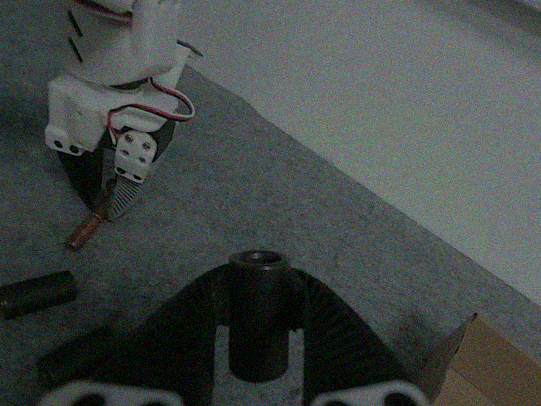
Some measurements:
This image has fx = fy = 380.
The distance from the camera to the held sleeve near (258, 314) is 11.4 centimeters.
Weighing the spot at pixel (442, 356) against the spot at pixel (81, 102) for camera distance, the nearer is the spot at pixel (81, 102).
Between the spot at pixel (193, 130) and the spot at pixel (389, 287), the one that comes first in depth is the spot at pixel (389, 287).
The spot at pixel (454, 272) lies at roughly 39.5 centimeters from the camera.
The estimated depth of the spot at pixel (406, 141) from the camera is 43.4 centimeters.
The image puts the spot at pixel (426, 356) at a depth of 28.8 centimeters.
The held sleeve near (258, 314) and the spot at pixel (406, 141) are 36.8 centimeters apart.
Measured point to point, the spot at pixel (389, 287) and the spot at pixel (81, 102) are 27.3 centimeters apart.
